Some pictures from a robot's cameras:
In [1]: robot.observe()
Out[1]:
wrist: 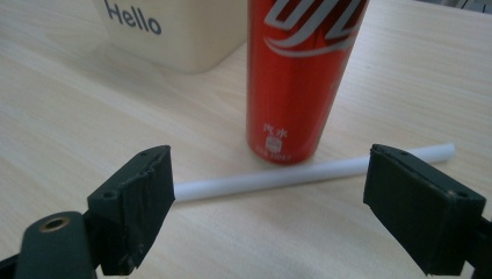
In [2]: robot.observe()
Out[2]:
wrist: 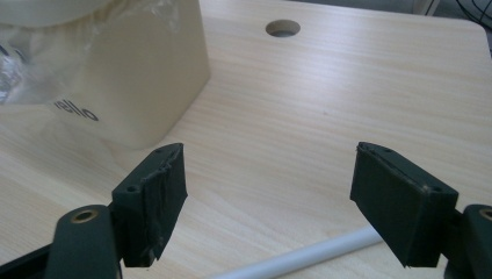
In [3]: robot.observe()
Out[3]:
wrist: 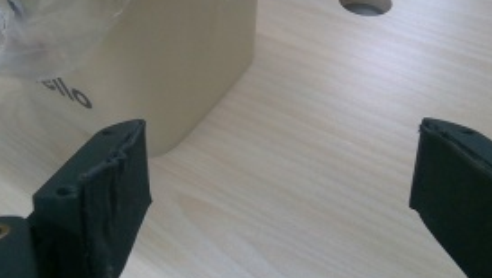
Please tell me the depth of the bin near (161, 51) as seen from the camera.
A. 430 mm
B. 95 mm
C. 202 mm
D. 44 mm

C

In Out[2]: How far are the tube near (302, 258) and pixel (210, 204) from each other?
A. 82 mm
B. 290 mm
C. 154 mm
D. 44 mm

A

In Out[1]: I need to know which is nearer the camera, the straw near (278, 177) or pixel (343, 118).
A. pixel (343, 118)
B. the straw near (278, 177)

B

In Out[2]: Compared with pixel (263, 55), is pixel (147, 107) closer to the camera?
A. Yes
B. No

A

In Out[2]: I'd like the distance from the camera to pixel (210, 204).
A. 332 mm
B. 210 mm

B

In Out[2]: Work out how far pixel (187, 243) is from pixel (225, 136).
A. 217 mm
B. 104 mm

B

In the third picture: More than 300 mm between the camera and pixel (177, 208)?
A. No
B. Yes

A

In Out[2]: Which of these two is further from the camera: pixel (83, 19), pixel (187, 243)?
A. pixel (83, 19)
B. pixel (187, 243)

B

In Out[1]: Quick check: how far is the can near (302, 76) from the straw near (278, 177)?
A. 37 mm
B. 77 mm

B

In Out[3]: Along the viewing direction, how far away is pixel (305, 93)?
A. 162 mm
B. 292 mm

B

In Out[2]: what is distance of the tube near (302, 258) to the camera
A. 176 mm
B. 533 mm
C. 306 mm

A

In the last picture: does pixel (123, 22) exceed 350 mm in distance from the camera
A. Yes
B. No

B

